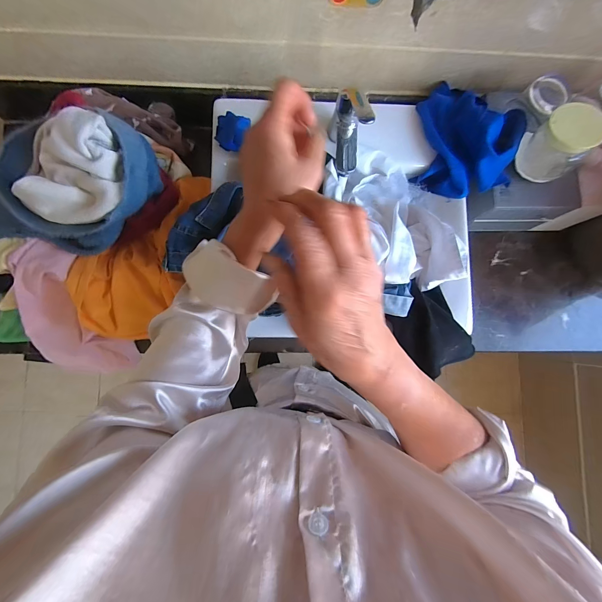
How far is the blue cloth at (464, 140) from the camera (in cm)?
52.0
